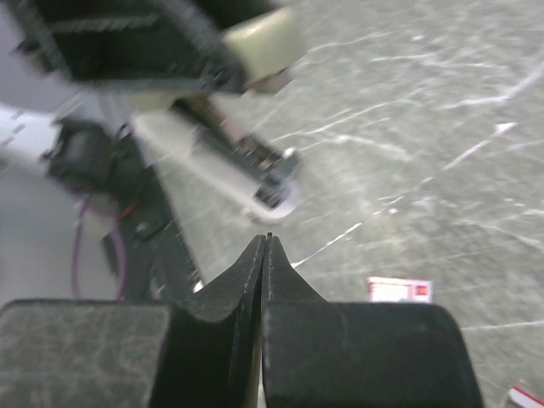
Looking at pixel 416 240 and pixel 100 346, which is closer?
pixel 100 346

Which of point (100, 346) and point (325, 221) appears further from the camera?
point (325, 221)

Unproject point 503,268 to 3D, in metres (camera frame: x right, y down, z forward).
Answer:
(0.234, 0.068, 0.342)

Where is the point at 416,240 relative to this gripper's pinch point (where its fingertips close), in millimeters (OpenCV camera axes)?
(162, 25, 230)

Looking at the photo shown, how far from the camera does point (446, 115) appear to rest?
1.366 ft

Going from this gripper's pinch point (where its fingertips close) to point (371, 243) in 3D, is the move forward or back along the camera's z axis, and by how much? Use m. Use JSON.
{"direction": "forward", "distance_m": 0.245}

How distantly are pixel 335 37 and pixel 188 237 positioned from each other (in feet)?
1.234

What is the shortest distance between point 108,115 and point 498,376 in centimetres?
69.5

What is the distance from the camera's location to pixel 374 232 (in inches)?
15.65

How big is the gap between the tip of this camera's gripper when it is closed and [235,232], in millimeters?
313

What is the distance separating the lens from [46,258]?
1.804ft

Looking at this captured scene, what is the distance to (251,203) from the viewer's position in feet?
0.573

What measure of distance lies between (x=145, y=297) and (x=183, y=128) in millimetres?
368

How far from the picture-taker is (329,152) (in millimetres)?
452

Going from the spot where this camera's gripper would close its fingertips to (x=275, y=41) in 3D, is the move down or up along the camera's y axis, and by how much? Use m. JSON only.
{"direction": "up", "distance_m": 0.073}

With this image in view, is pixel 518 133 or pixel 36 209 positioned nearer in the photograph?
pixel 518 133

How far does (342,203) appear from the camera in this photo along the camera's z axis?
0.422 meters

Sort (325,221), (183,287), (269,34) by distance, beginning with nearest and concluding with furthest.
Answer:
(269,34) → (325,221) → (183,287)

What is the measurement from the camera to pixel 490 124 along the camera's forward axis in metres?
0.395

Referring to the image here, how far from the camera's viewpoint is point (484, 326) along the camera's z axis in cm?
33.1

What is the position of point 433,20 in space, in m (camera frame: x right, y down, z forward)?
(0.219, -0.257, 0.468)

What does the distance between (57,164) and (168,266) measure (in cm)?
19.0

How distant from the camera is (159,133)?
176 mm

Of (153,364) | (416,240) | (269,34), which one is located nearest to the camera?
(153,364)

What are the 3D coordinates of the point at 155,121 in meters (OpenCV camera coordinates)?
(-0.063, -0.042, 0.172)

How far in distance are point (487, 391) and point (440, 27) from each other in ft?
1.470

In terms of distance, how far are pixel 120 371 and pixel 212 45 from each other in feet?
0.348
